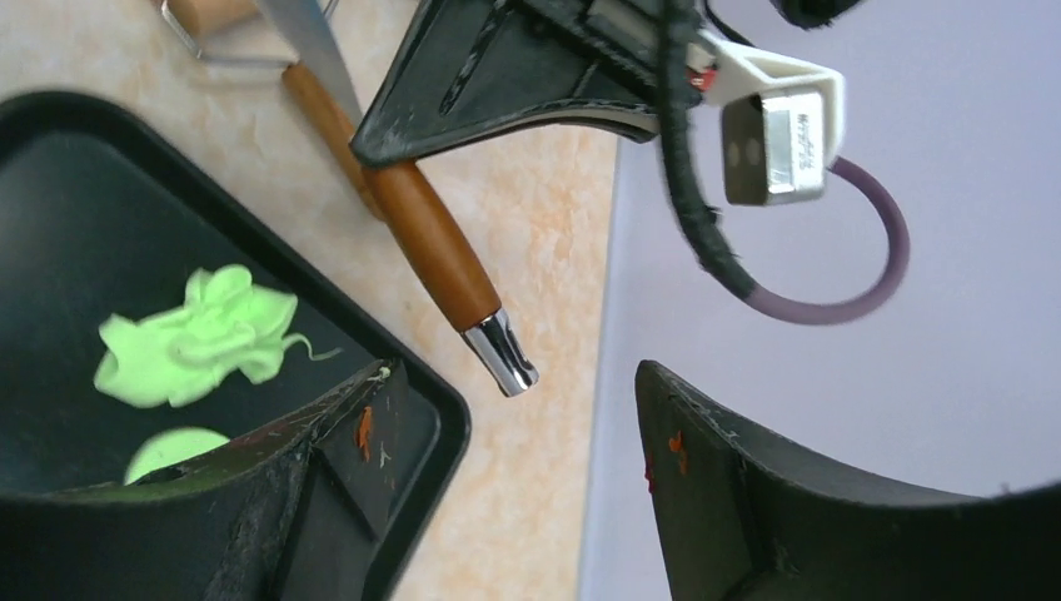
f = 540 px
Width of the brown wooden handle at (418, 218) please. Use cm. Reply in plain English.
Approximately 2.4 cm.
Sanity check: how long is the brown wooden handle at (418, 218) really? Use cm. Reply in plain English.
That's around 6.9 cm.
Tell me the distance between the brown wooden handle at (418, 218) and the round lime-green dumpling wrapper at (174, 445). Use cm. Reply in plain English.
Around 21.3 cm.
